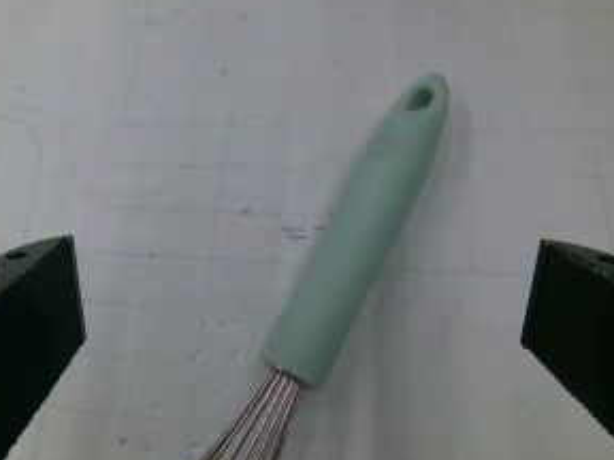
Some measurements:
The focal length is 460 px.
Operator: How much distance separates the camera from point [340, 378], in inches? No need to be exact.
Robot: approx. 6 in
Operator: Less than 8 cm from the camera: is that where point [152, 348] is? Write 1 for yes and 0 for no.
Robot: 0
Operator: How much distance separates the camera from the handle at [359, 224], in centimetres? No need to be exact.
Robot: approx. 16 cm
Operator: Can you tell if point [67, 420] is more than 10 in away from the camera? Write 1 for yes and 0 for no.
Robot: 0
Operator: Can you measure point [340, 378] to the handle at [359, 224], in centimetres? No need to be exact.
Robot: approx. 5 cm
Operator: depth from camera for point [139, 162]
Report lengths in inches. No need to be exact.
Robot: approx. 8 in
